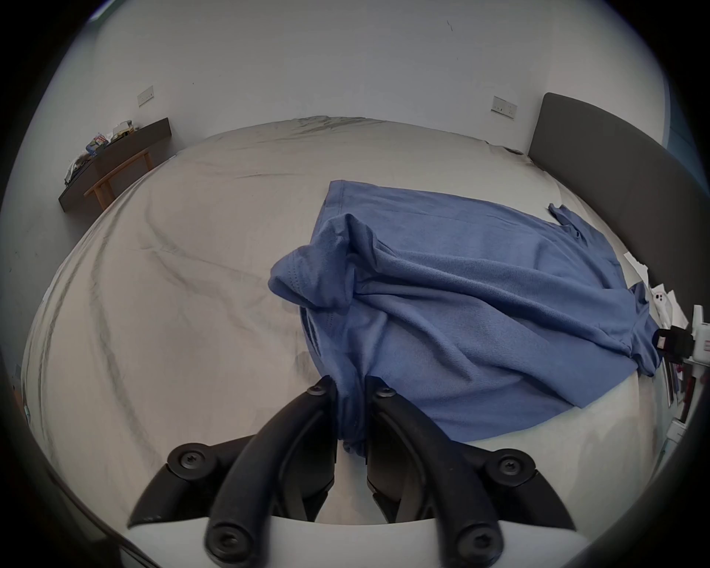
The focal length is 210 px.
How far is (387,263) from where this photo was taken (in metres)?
0.165

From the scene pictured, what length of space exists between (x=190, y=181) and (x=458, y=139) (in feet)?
3.326

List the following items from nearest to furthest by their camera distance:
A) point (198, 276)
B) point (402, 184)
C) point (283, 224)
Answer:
point (198, 276), point (283, 224), point (402, 184)

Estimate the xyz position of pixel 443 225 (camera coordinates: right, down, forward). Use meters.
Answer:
(0.105, -0.073, 0.233)

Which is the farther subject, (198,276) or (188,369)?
(198,276)

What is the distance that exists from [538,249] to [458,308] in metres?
0.194

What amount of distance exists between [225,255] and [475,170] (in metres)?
0.538

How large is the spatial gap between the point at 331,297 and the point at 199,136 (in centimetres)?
148.3

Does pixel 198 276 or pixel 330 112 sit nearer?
pixel 198 276

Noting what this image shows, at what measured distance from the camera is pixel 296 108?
2.665ft

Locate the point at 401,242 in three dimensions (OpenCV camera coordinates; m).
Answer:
(0.046, -0.043, 0.206)

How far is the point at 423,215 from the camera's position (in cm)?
24.5

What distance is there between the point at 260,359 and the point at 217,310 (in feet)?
0.192

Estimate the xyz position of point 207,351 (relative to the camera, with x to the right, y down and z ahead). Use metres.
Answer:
(-0.105, 0.047, 0.121)

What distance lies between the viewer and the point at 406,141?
1.766ft

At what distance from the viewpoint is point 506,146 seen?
87.7 centimetres

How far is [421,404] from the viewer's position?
0.111 m

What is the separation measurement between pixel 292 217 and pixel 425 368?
0.202 metres

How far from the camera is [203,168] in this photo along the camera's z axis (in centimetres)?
39.2

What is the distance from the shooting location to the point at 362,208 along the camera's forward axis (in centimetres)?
24.2

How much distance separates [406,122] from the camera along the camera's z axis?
2.859 ft

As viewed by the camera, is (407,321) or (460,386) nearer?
(460,386)

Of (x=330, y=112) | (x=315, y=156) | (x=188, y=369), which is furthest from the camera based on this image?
(x=330, y=112)
